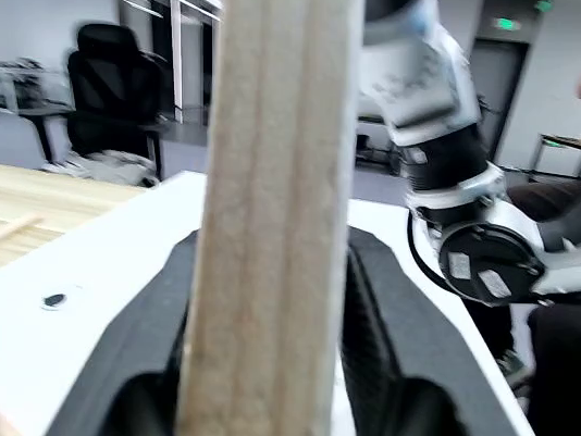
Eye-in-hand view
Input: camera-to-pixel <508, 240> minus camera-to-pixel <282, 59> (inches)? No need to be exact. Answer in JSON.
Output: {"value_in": 8}
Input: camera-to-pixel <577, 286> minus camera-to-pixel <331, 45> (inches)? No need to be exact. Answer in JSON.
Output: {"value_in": 8}
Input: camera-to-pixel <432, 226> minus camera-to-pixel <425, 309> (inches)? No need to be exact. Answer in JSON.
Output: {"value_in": 9}
